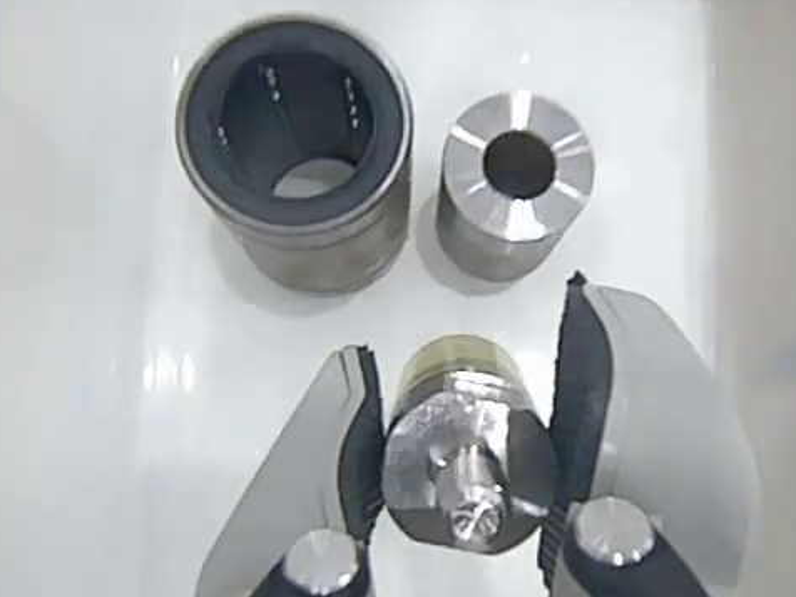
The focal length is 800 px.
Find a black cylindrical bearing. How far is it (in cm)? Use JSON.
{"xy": [296, 124], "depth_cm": 21.1}
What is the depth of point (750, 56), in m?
0.242
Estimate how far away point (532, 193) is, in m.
0.206
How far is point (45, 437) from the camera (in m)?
0.190
